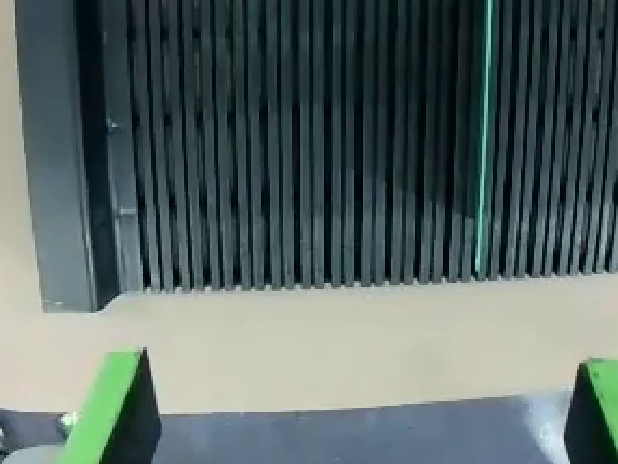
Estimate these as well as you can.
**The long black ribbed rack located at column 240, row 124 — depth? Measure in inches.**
15 inches

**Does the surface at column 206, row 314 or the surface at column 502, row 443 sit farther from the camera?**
The surface at column 502, row 443

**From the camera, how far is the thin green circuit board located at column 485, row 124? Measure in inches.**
15 inches

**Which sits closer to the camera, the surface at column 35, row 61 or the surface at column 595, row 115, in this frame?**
The surface at column 35, row 61

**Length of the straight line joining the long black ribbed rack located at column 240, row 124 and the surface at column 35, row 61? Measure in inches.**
4 inches

